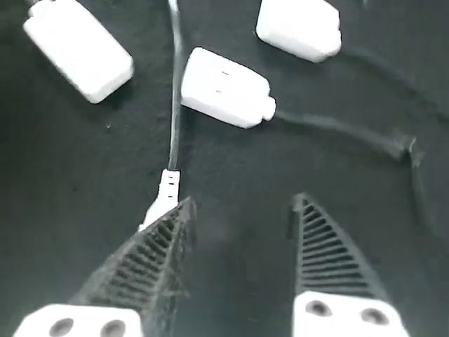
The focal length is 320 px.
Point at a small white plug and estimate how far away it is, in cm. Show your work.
Position in the image: (303, 27)
Edges: (256, 31), (339, 31)
Apparent span = 339 - 256 = 83 px
Actual span ≈ 5.3 cm
Distance = focal length · actual span / apparent span = 320 · 5.3 / 83 = 20.4 cm
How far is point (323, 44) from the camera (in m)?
0.206
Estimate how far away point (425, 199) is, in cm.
23.5
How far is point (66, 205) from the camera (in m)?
0.173
